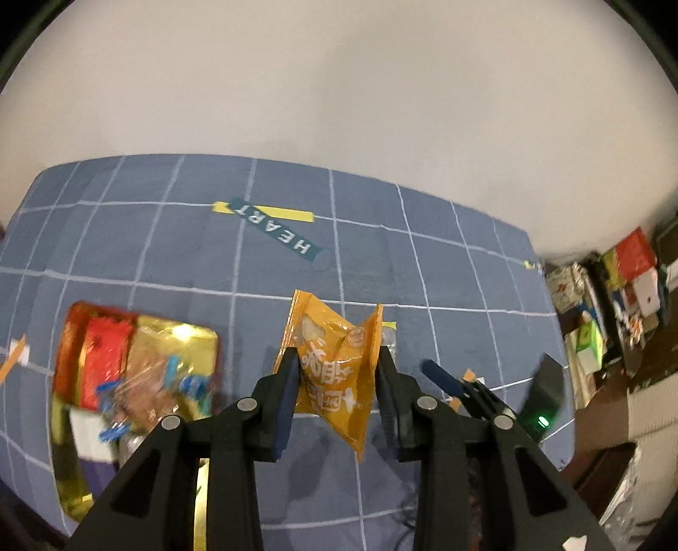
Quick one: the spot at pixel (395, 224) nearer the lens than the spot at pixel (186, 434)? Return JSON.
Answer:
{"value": false}
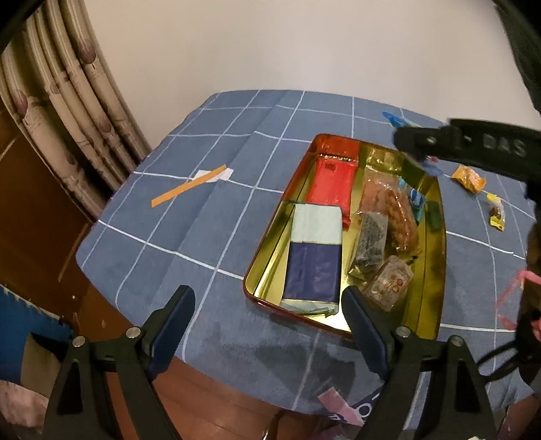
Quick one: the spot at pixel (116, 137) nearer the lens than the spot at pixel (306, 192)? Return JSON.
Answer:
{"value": false}
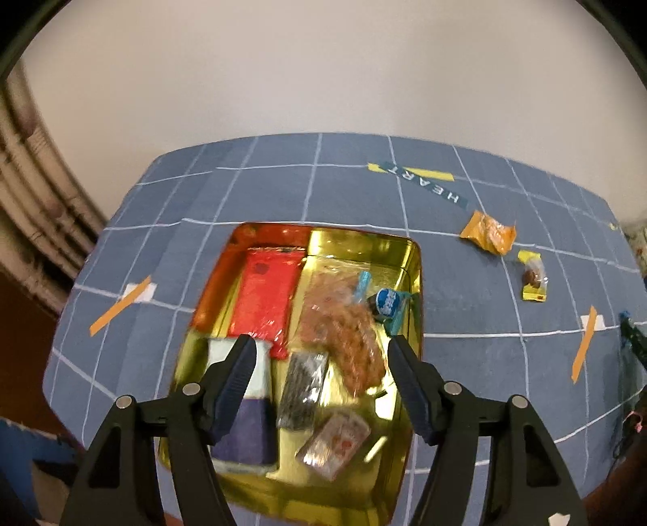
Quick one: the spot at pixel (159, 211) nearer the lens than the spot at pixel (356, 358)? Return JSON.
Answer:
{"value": false}
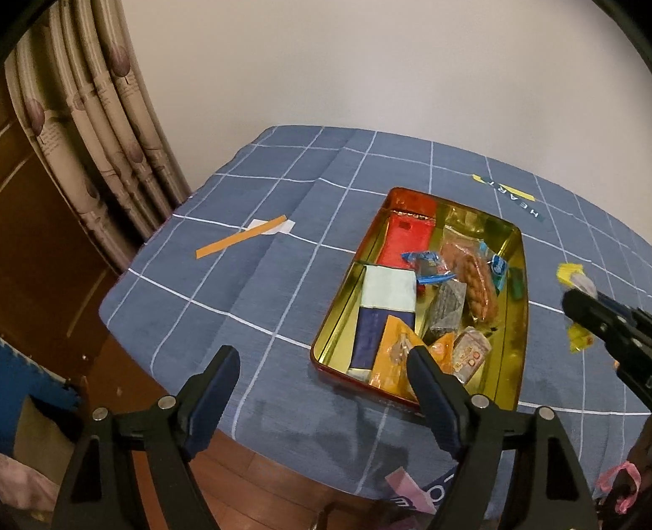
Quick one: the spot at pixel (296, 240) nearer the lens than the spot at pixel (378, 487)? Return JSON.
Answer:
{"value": false}
